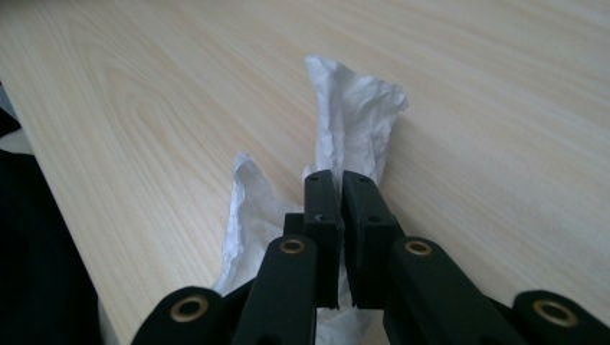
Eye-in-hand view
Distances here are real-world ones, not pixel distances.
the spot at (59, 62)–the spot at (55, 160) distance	92 millimeters
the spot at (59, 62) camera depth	235 millimeters
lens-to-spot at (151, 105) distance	192 millimeters
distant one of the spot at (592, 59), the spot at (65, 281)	the spot at (65, 281)
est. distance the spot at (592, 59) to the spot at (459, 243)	105 millimeters
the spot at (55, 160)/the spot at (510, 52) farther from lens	the spot at (55, 160)
